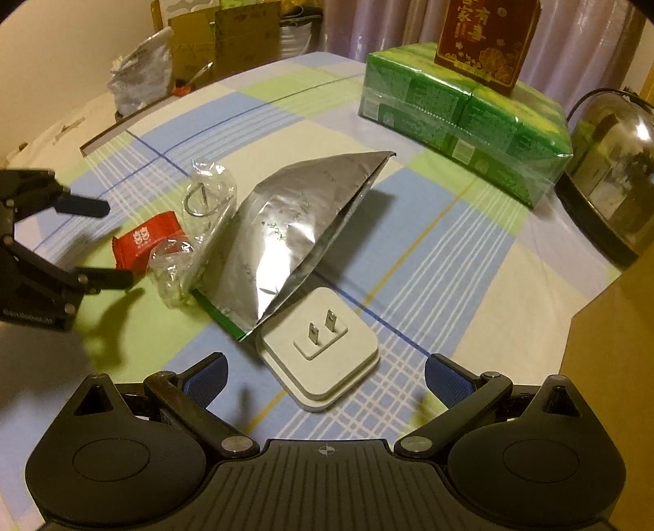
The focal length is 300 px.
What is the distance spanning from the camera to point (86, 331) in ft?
0.584

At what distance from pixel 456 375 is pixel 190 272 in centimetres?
16.0

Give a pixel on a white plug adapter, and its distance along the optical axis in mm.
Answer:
[321, 347], 164 mm

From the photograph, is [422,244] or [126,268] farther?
[422,244]

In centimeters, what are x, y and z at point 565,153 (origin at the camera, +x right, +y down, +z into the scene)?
(25.1, -13.6, 22.4)

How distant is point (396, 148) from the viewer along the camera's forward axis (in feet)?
1.056

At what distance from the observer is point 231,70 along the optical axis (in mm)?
862

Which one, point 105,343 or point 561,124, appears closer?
point 105,343

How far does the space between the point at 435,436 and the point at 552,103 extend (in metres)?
0.507

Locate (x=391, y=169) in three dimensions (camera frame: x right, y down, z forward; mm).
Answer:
(70, -119, 299)

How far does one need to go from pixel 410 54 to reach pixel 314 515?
17.17 inches

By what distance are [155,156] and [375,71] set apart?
0.894 feet

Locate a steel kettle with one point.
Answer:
[613,172]

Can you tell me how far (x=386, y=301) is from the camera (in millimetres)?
217

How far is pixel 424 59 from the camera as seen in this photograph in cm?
29.7

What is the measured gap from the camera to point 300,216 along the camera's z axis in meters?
0.188

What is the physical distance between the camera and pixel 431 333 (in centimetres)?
20.7

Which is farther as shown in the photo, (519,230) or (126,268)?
(519,230)

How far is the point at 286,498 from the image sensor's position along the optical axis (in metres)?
0.042

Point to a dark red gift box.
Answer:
(486, 36)
